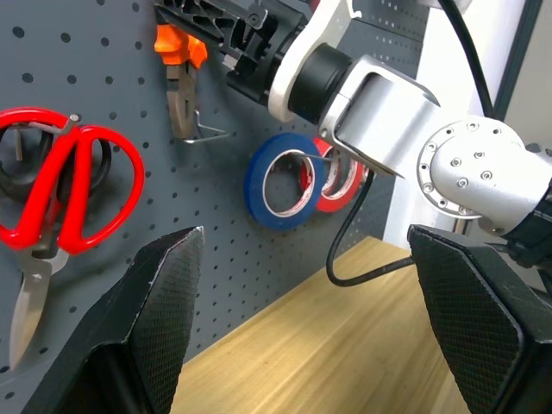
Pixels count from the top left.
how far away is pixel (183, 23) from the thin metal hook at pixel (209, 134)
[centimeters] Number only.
10.4
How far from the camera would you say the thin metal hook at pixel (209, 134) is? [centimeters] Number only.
30.0
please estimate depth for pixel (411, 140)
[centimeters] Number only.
18.8
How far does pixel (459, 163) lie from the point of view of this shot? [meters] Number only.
0.184
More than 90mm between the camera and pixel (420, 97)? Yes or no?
Yes.
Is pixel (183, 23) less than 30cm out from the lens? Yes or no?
Yes.
